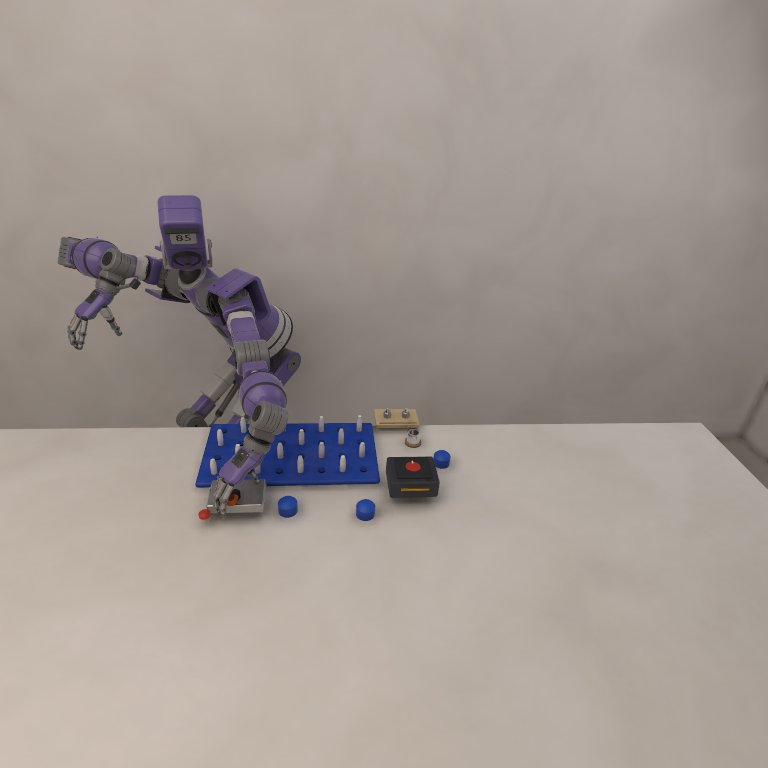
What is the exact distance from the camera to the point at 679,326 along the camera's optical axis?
2726 mm

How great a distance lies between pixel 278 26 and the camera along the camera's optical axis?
192.2 centimetres

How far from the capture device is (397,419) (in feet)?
5.869

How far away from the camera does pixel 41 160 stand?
81.26 inches

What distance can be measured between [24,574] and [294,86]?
1.759 meters

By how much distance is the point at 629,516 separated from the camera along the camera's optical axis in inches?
59.35

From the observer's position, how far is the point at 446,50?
2.010 meters

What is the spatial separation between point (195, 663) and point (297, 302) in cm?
164.6

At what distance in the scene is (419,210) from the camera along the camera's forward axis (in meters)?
2.302

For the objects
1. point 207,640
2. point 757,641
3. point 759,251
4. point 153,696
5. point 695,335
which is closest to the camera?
point 153,696

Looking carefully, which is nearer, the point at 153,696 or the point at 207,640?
the point at 153,696

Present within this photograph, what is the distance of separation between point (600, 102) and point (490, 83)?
447 mm

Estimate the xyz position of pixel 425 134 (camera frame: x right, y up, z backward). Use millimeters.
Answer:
(160, 963, -2151)

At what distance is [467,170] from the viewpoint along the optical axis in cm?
223.7

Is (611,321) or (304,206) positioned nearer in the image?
(304,206)

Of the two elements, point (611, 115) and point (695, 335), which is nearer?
point (611, 115)

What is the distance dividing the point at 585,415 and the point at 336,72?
2.026m

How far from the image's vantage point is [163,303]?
7.872 ft

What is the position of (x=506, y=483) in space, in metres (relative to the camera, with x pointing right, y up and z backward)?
(0.350, -0.284, -1.592)

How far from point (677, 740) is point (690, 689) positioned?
11.9cm

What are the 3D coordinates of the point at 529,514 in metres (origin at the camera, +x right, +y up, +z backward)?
(0.389, -0.349, -1.490)

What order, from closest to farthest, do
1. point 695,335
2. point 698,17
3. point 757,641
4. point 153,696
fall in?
point 153,696
point 757,641
point 698,17
point 695,335

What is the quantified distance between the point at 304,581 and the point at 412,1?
6.258ft
